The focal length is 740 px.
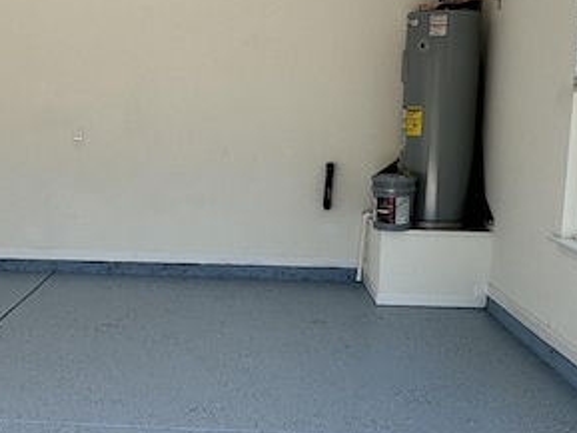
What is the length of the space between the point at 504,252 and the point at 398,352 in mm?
1139

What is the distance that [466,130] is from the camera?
200 inches

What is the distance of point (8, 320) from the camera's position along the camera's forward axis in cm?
434

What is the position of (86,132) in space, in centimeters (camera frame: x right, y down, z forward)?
(-155, -64, 553)

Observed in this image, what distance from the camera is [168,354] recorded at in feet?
12.8

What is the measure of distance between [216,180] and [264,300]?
1067 millimetres

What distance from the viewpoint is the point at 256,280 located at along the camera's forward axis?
5.66 metres

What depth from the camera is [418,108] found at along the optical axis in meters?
5.09

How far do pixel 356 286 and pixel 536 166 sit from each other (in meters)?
1.73

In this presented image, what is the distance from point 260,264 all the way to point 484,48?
2211 millimetres

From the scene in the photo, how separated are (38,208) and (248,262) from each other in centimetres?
169

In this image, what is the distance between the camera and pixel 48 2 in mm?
5379

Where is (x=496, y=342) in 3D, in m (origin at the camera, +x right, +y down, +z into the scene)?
(1.16, 0.72, 4.37)

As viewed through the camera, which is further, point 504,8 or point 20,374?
point 504,8

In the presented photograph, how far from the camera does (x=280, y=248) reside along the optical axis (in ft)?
18.8

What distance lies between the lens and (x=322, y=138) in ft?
18.4

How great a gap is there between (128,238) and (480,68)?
282 centimetres

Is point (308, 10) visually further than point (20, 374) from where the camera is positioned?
Yes

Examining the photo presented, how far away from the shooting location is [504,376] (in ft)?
12.5

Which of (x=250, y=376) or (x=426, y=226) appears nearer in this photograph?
(x=250, y=376)

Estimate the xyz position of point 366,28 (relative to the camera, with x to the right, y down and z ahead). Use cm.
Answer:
(55, -137, 552)
